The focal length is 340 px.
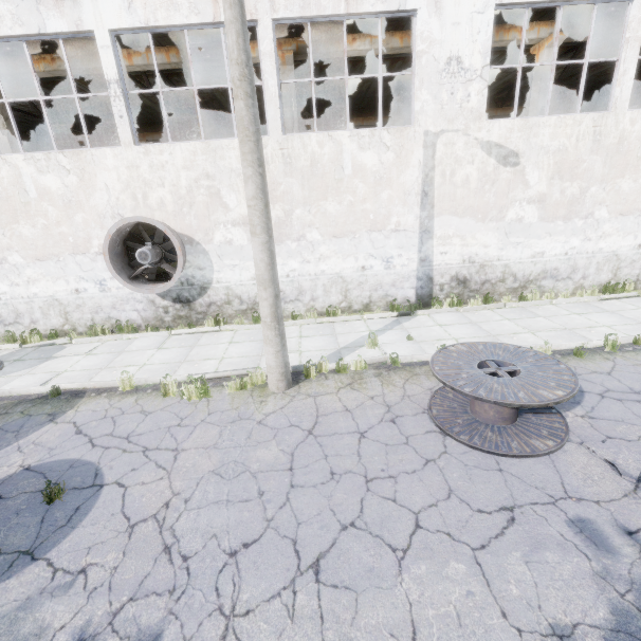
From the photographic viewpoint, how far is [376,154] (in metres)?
9.74

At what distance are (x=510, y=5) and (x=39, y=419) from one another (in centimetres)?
1470

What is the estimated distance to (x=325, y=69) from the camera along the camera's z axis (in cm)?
1793

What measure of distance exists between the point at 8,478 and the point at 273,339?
4.54 m

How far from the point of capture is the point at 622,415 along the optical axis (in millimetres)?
5529

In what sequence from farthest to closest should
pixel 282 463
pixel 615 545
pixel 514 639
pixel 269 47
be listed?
pixel 269 47
pixel 282 463
pixel 615 545
pixel 514 639

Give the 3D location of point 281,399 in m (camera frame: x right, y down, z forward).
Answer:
(-0.76, 1.55, 6.63)

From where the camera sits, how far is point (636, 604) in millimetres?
3065

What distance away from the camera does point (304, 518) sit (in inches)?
161

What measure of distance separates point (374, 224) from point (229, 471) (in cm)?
807

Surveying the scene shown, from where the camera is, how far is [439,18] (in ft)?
28.8

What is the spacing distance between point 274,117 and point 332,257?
416 centimetres

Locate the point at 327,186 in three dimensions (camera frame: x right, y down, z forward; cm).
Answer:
(19, -392, 995)

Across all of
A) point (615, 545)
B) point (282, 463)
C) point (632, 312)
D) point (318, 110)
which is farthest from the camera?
point (318, 110)

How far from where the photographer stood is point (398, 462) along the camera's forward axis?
4860 mm

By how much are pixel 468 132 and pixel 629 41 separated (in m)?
4.65

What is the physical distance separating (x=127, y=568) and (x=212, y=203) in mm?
8831

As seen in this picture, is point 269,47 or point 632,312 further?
point 632,312

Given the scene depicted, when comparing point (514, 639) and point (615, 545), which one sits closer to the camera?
point (514, 639)

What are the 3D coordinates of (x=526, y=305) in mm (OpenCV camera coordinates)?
(6496, -479, 10772)

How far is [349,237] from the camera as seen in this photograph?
10456 mm

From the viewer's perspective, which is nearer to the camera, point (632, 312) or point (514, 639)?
point (514, 639)

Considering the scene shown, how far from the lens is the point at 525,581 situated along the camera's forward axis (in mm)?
3298
